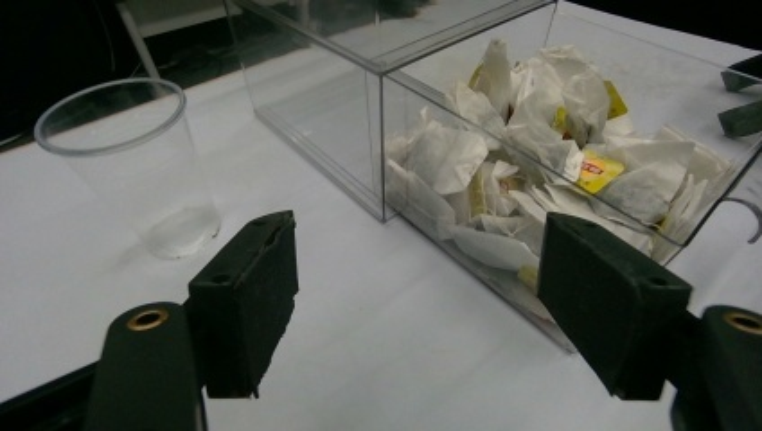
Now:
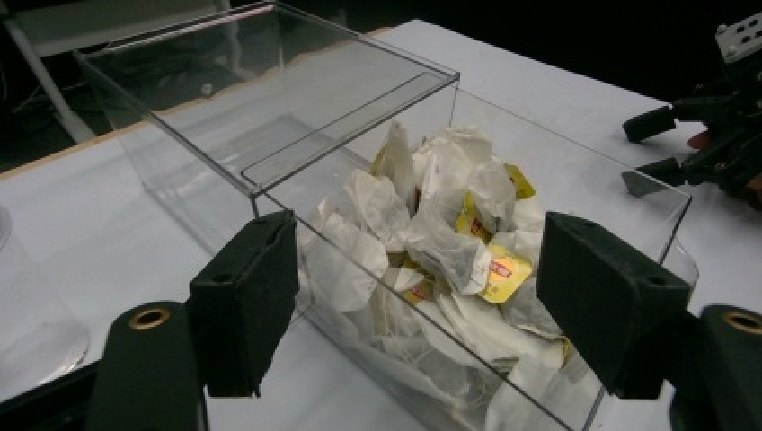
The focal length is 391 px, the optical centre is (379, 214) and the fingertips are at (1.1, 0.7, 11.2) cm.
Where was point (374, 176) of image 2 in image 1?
[472, 90]
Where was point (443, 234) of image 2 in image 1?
[541, 130]
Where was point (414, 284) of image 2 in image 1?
[509, 174]
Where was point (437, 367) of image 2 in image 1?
[531, 241]
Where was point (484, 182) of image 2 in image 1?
[580, 89]
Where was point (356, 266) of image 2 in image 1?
[457, 157]
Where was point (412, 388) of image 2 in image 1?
[502, 268]
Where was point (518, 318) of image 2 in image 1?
[607, 211]
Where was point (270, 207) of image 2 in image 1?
[395, 88]
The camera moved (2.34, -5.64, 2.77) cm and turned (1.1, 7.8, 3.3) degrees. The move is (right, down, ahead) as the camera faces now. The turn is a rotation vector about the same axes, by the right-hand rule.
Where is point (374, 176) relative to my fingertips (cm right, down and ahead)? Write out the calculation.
Match in image 1: (472, 90)
Lens distortion: small
Corrected for the turn = (472, 90) rotated by (-1.1, -7.8, -3.3) degrees = (410, 97)
Disparity in y = 97 - 176 = -79 px
Pixels from centre = 97 - 214 = -117 px
Depth = (focal length * move down - pixels from centre * move ahead) / disparity = (391 * (-5.64) - (-117) * 2.77) / (-79) = (-2205.24 - (-324.09)) / (-79) = -1881.15 / (-79) = 23.8 cm
Right of the camera = (x - centre x) * depth / focal length = (374 - 379) * 23.8 / 391 = -0.3 cm
Down from the camera = (y - centre y) * depth / focal length = (176 - 214) * 23.8 / 391 = -2.3 cm
Offset = (right, down, depth) - fingertips = (-0.3, -2.3, 23.8) - (1.1, 0.7, 11.2) = (-1.4, -3.0, 12.6) cm
Would closing now pinch that exact spot? no
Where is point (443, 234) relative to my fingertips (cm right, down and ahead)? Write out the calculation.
Match in image 1: (541, 130)
Lens distortion: small
Corrected for the turn = (541, 130) rotated by (-1.1, -7.8, -3.3) degrees = (477, 134)
Disparity in y = 134 - 234 = -100 px
Pixels from centre = 134 - 214 = -80 px
Depth = (focal length * move down - pixels from centre * move ahead) / disparity = (391 * (-5.64) - (-80) * 2.77) / (-100) = (-2205.24 - (-221.6)) / (-100) = -1983.64 / (-100) = 19.8 cm
Right of the camera = (x - centre x) * depth / focal length = (443 - 379) * 19.8 / 391 = 3.2 cm
Down from the camera = (y - centre y) * depth / focal length = (234 - 214) * 19.8 / 391 = 1.0 cm
Offset = (right, down, depth) - fingertips = (3.2, 1.0, 19.8) - (1.1, 0.7, 11.2) = (2.1, 0.3, 8.6) cm
Would closing now pinch that exact spot? no
